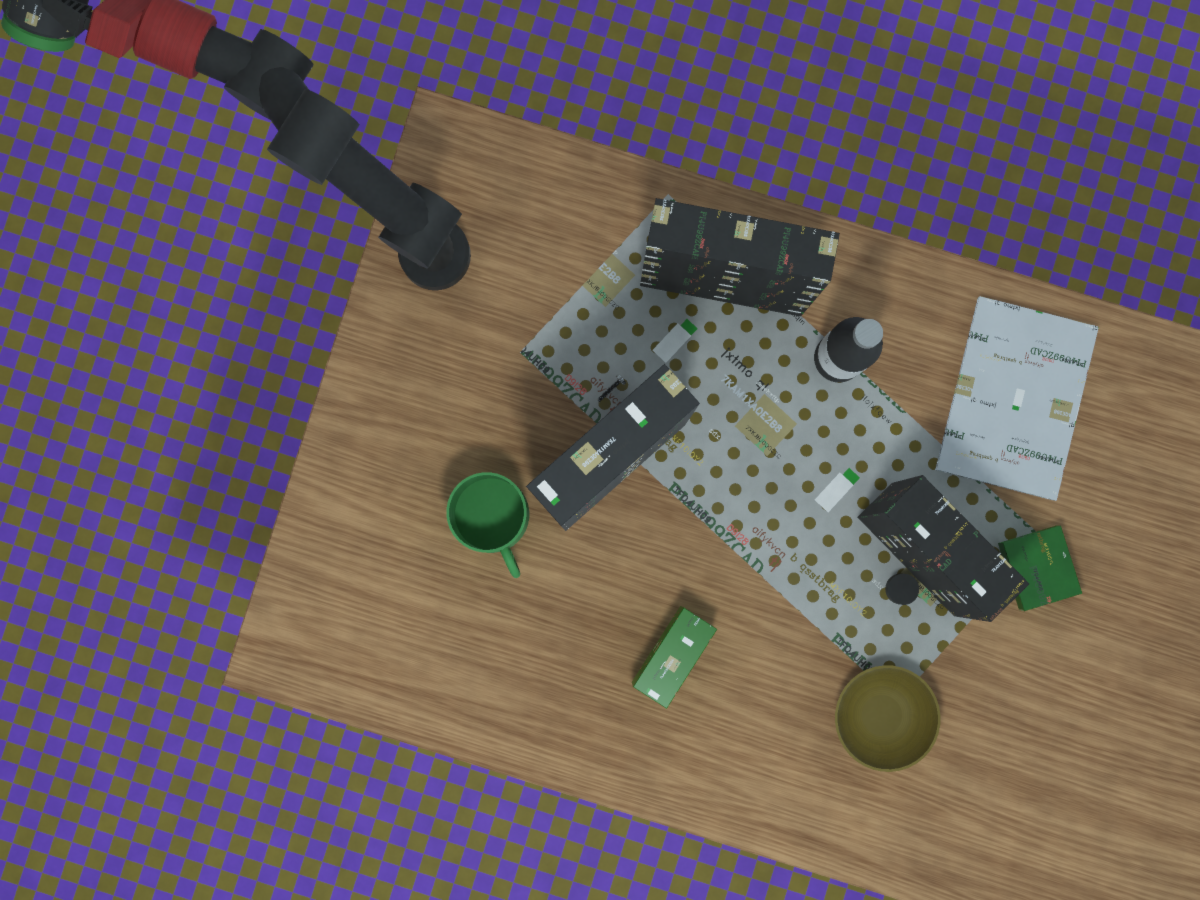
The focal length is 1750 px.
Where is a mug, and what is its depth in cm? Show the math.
Location: (488, 515)
Edge pixels: (452, 491), (522, 535)
Apparent span = sqrt((522 - 452)^2 + (535 - 491)^2) = 83 px
Real span: about 10.0 cm
Depth = focal length * real span / apparent span = 1750 * 10.0 / 83 = 210.8 cm
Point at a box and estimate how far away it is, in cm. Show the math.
Location: (673, 657)
Edge pixels: (648, 696), (698, 617)
Apparent span = sqrt((698 - 648)^2 + (696 - 617)^2) = 93 px
Real span: about 10.6 cm
Depth = focal length * real span / apparent span = 1750 * 10.6 / 93 = 199.5 cm
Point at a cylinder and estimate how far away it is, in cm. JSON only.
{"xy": [902, 589], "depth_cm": 206.3}
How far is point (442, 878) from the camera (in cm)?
289.6
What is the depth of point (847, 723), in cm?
206.0
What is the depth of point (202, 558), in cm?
292.8
